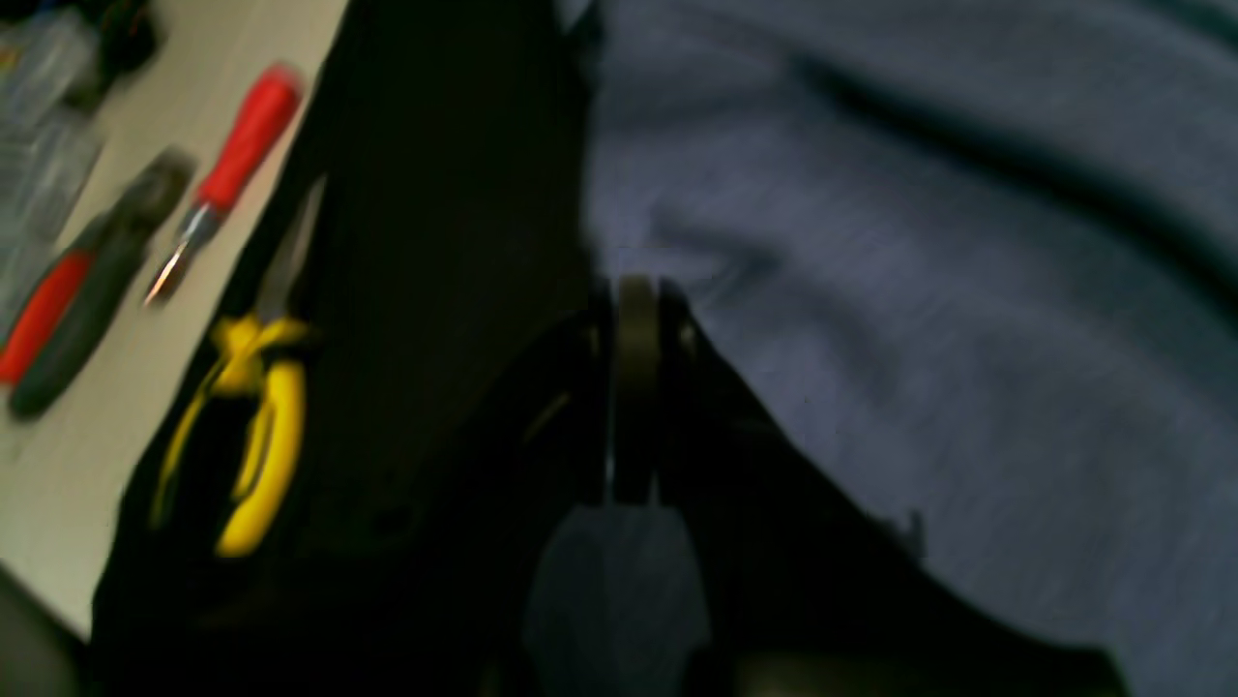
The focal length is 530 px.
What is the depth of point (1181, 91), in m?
0.15
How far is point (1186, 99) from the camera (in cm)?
15.1
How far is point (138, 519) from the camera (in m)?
0.22
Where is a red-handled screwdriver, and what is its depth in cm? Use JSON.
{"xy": [273, 100], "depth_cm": 26.8}
